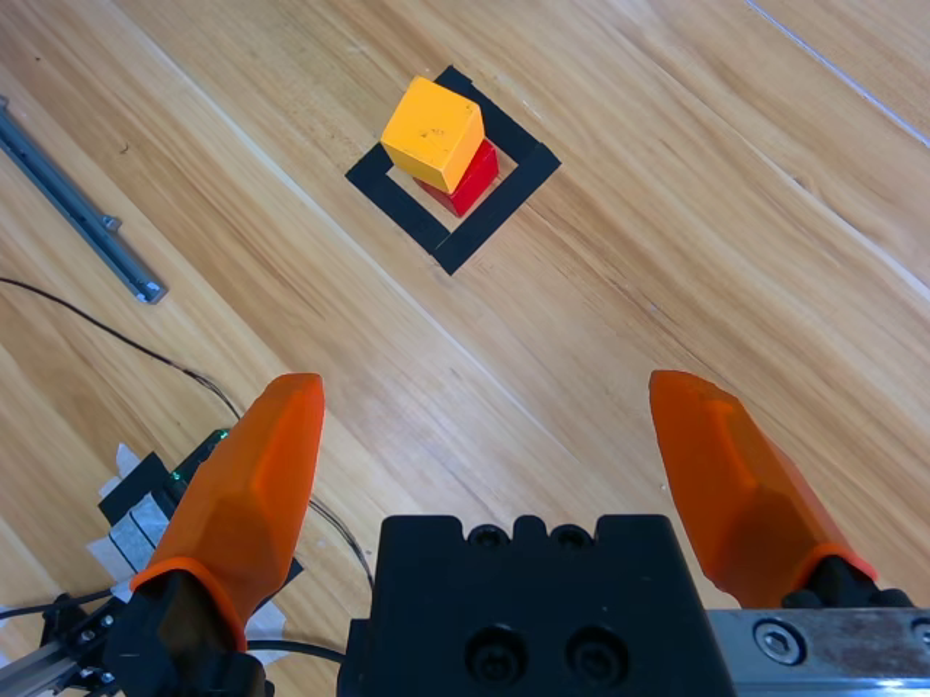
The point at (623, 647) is 29 centimetres above the table.
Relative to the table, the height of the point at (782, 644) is 28 centimetres.
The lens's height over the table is 36 centimetres.
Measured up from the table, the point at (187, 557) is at 28 centimetres.
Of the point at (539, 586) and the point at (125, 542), the point at (539, 586) is higher.
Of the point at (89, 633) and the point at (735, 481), the point at (89, 633) is lower.
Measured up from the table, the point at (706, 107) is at 0 centimetres.
